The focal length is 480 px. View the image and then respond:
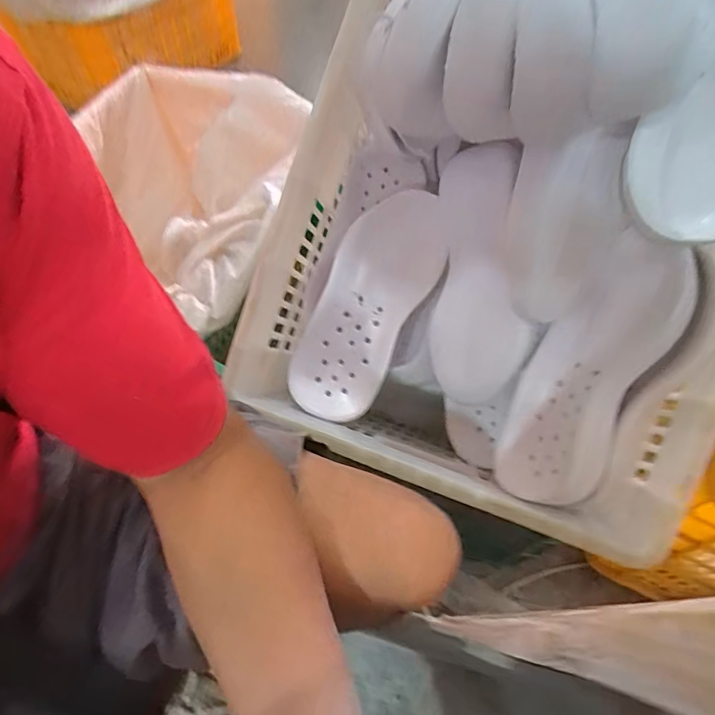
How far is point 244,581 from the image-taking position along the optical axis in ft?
0.937

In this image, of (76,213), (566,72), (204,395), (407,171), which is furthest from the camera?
(407,171)

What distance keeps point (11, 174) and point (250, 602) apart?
0.243 metres

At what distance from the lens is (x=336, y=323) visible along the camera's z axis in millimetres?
590

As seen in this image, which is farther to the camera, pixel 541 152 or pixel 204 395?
pixel 541 152

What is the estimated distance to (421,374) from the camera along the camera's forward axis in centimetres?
61.8

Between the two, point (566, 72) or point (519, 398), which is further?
point (519, 398)

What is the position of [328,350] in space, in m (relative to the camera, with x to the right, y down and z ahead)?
(-0.035, -0.009, 0.593)

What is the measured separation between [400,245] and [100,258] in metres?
0.451

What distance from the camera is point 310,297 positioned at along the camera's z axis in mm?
652

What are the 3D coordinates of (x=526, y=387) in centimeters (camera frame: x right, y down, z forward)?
(19.1, 3.4, 54.3)

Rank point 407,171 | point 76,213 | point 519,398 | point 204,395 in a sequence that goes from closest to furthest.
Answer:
point 76,213
point 204,395
point 519,398
point 407,171

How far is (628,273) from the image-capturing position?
478 mm

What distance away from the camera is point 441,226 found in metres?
0.601

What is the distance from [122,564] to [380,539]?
185mm

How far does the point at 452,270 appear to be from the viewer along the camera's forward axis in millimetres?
583

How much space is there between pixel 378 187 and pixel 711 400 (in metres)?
0.452

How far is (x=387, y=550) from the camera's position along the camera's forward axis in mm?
342

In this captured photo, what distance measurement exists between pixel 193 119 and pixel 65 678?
1099mm

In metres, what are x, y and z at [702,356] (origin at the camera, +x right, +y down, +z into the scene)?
(0.330, -0.001, 0.460)

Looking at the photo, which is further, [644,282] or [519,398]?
[519,398]

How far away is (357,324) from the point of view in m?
0.590

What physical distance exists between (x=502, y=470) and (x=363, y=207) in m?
0.373
